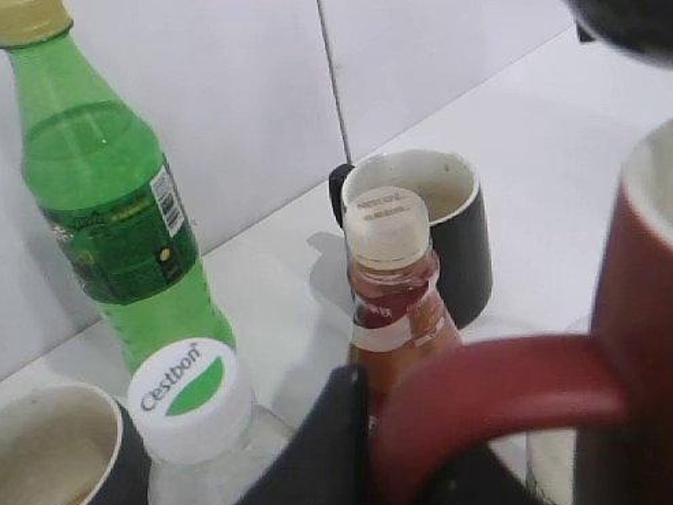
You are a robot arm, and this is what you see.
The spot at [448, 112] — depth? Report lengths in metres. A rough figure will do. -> Estimated at 0.62 m.
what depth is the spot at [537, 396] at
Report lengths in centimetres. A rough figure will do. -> About 8 cm.
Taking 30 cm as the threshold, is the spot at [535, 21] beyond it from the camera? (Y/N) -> Y
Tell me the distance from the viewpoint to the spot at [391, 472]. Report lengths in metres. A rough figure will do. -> It's 0.08 m away.
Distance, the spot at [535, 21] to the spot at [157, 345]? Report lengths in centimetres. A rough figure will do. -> Best guess: 51 cm.
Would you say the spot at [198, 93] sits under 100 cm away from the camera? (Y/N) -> Y
